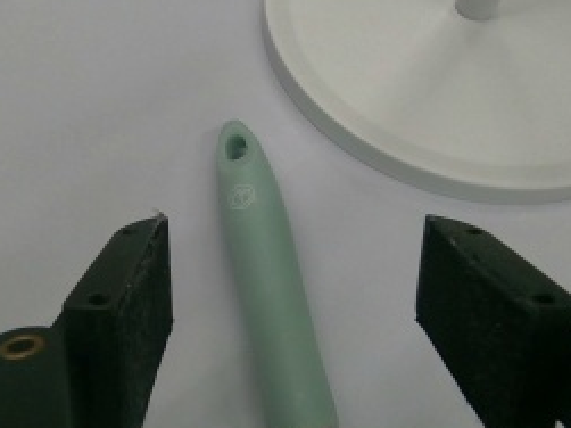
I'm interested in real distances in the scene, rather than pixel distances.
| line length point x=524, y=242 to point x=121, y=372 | 18.2 centimetres |
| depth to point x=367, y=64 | 22.9 centimetres |
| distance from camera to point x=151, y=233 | 9.1 centimetres |
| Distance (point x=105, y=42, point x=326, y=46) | 10.6 centimetres |
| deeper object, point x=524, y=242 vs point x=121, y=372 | point x=524, y=242 |
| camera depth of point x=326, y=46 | 23.1 centimetres |
